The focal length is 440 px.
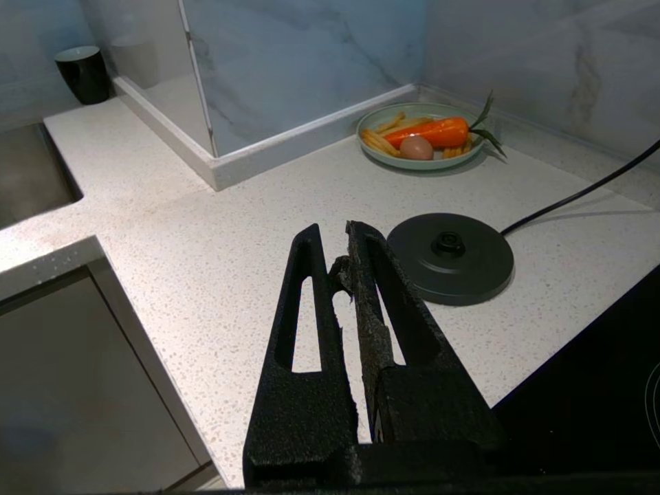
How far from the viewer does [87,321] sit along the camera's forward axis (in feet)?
2.180

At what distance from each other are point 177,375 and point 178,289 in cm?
11.7

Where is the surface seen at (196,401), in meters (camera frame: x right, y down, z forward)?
(-0.120, 0.139, 0.394)

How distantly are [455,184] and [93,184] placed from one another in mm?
546

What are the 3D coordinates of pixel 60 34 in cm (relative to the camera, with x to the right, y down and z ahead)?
(-57.8, -45.8, 92.3)

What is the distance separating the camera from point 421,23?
0.747m

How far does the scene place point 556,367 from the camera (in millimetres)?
403

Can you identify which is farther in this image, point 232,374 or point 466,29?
point 466,29

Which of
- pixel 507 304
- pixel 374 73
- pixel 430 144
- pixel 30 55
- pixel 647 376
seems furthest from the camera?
pixel 30 55

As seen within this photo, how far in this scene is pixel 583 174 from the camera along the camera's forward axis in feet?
2.044

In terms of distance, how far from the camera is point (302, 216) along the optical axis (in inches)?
23.22

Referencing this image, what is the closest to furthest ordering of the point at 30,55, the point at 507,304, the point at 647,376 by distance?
the point at 647,376
the point at 507,304
the point at 30,55

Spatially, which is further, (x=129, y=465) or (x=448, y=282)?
(x=129, y=465)

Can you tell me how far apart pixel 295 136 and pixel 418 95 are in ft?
0.867

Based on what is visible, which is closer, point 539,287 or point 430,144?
point 539,287

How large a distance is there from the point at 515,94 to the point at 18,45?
37.98 inches

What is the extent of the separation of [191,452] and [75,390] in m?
0.403

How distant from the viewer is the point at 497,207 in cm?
58.4

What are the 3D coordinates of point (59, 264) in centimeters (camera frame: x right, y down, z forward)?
(-36.1, 2.3, 57.5)

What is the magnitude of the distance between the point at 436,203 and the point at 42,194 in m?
0.865

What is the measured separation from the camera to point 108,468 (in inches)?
34.41

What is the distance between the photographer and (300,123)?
69.8 cm

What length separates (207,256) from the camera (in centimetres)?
53.9
